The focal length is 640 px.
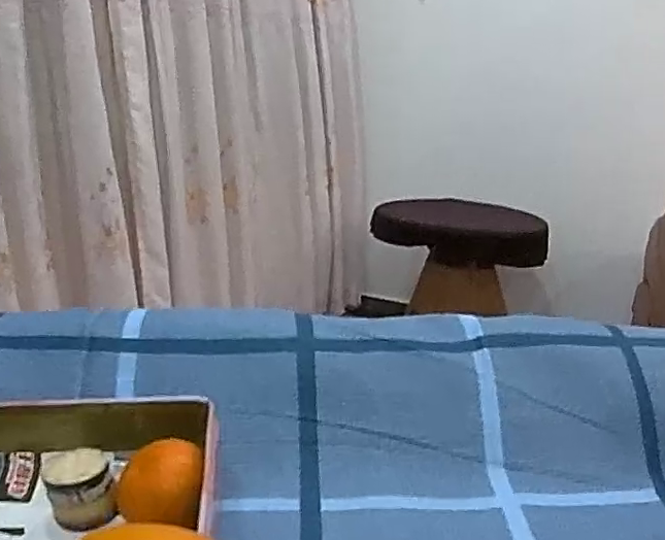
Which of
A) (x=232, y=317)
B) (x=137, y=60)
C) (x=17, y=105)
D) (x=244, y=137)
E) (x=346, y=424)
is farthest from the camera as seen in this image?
(x=244, y=137)

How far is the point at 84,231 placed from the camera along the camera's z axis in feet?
4.49

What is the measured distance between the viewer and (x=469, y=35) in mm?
2372

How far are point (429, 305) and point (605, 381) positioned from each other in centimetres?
179.6

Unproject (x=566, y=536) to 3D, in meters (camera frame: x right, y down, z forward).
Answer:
(0.123, 0.120, 0.279)

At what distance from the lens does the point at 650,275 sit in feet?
6.07

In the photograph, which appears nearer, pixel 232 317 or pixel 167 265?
pixel 232 317

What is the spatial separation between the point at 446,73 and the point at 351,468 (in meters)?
2.35

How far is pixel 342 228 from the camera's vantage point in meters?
2.52

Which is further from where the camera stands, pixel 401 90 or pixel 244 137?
pixel 401 90

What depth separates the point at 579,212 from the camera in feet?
7.82

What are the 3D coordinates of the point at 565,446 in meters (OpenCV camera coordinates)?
(0.138, 0.091, 0.337)

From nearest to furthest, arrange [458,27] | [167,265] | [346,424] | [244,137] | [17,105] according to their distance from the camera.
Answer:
[346,424] → [17,105] → [167,265] → [244,137] → [458,27]

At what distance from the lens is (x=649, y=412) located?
0.35 m

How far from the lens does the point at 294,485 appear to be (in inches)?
12.29

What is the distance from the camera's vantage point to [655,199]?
87.99 inches

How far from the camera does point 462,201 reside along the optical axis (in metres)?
2.41

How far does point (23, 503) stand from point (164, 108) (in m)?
1.42

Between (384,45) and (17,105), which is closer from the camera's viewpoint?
(17,105)

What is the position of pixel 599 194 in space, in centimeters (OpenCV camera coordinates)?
(105.8, -34.1, 232.8)

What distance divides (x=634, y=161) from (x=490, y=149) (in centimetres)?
58.6

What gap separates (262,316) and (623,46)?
230.7 centimetres

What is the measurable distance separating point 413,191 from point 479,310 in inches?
27.09
